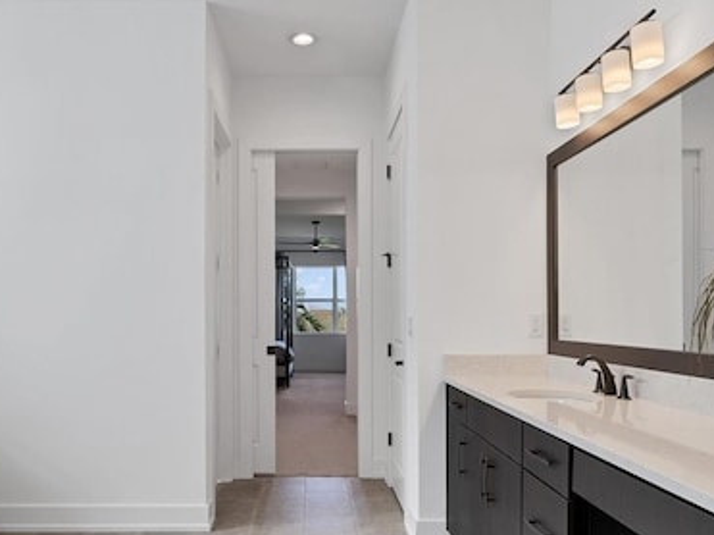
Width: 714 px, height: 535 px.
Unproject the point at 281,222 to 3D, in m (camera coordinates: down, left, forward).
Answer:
(-0.75, 1.30, 10.57)

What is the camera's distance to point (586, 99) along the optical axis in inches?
107

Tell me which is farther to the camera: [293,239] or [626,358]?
[293,239]

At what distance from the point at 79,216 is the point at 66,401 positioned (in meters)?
0.99

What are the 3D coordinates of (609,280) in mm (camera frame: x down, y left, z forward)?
(57, -1014, 2625)

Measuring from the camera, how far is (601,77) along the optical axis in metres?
2.65

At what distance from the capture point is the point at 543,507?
1889 mm

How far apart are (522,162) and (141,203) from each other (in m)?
1.98

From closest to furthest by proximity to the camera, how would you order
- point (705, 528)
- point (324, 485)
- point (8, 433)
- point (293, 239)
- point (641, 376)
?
point (705, 528)
point (641, 376)
point (8, 433)
point (324, 485)
point (293, 239)

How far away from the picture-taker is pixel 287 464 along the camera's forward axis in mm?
4601

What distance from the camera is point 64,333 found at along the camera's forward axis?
3226 millimetres

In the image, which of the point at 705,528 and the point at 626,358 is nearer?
the point at 705,528

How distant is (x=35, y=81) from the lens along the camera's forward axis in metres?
3.29

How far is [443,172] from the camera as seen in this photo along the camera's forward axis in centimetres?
314

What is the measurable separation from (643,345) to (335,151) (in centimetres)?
259

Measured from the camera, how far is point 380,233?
4306 millimetres

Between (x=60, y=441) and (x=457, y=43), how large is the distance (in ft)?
9.50

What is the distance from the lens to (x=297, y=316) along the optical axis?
38.2ft

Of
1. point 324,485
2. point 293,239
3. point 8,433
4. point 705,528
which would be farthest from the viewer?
point 293,239

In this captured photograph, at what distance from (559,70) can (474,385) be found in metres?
1.56

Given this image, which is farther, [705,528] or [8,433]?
[8,433]

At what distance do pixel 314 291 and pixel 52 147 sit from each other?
8782mm

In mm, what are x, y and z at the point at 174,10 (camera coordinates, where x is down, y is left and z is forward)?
(-1369, 987, 3363)
